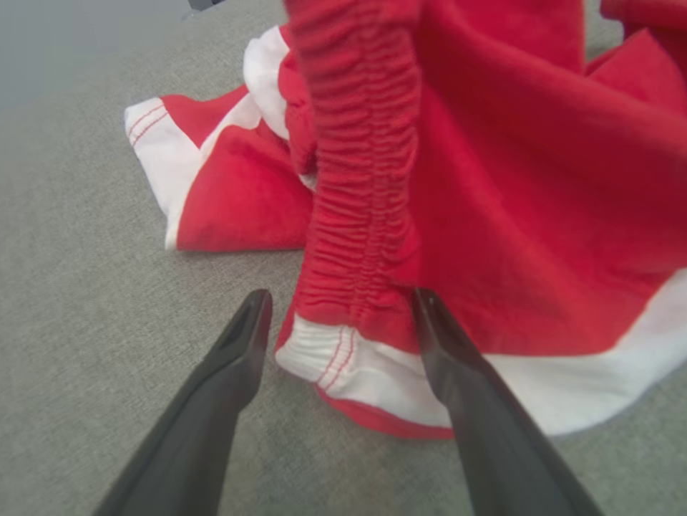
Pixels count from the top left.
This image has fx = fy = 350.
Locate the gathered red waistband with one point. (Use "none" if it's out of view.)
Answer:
(362, 178)
